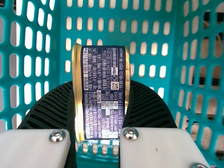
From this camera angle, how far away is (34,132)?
6.9 cm

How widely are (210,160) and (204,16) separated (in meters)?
0.166

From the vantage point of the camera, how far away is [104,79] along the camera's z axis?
0.115m

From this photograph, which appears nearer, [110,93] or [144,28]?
[110,93]

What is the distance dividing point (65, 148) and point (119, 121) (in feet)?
0.215

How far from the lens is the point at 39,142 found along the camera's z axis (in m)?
0.063

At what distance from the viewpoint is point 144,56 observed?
231 mm

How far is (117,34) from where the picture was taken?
22.8cm

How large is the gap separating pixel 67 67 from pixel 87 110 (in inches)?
5.52

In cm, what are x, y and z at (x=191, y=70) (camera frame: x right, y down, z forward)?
(10.7, -1.5, 18.2)

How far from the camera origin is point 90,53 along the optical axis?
0.113 m

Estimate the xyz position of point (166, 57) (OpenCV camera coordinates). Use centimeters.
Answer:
(9.2, -4.1, 23.0)

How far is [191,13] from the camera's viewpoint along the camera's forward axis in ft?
0.612

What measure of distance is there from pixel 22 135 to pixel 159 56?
0.217 metres

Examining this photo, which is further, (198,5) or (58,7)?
(58,7)

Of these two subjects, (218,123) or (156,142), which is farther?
(218,123)

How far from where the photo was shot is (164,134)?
6.8cm

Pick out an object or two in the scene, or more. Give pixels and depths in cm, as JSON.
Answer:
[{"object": "teal plastic basket", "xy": [117, 34], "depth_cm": 22.9}, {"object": "metal can", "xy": [104, 105], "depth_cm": 11.7}]
